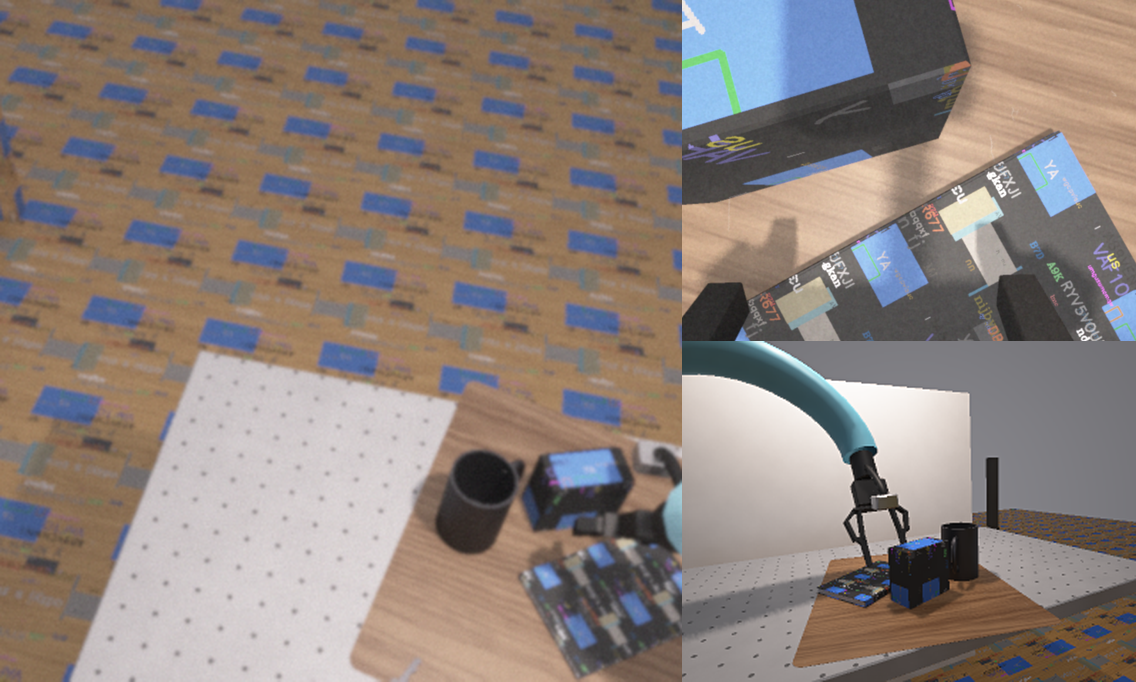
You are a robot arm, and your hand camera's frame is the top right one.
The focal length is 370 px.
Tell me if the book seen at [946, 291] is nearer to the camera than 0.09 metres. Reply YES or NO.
NO.
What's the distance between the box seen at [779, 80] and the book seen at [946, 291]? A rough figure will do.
0.11 metres.
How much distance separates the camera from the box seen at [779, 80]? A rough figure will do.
0.06 metres.
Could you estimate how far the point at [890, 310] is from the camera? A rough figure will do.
0.14 metres.
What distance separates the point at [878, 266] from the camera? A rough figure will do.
0.14 metres.
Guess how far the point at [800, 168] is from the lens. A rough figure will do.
0.13 metres.
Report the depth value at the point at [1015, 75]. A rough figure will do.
0.16 metres.
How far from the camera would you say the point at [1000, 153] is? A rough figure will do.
0.16 metres.
